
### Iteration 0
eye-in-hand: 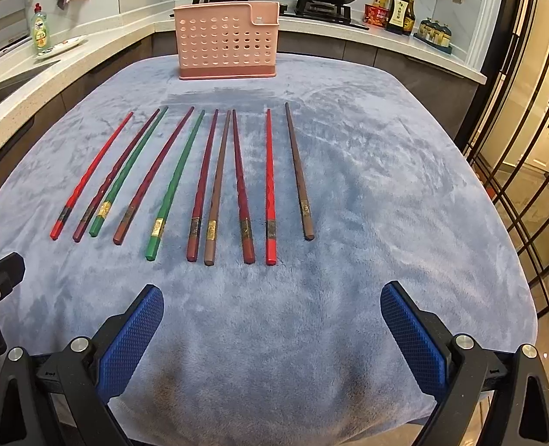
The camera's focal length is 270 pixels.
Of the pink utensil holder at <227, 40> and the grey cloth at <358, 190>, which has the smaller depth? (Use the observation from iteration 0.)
the grey cloth
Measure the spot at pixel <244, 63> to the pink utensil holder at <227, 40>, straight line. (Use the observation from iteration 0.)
5.5 centimeters

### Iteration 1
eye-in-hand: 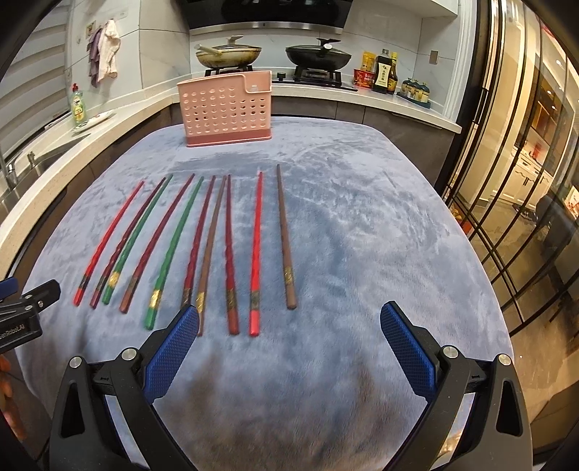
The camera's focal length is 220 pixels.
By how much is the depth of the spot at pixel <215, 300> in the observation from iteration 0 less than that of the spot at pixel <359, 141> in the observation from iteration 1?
27.2 centimeters
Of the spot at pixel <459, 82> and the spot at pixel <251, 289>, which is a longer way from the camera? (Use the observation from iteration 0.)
the spot at pixel <459, 82>
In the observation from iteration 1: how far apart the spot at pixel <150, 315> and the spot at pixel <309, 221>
19.4 centimeters
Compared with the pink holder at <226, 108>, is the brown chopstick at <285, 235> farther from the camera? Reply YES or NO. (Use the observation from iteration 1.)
NO
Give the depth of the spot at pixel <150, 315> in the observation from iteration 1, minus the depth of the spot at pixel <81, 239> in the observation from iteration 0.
-3.7 centimeters
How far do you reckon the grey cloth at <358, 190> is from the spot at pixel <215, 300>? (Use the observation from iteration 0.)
17.0 centimeters
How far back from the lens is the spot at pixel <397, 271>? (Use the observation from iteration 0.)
20.1 centimeters
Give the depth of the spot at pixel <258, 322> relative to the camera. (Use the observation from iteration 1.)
17.0 centimeters
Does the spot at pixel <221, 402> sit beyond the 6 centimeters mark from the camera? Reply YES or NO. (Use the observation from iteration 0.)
YES
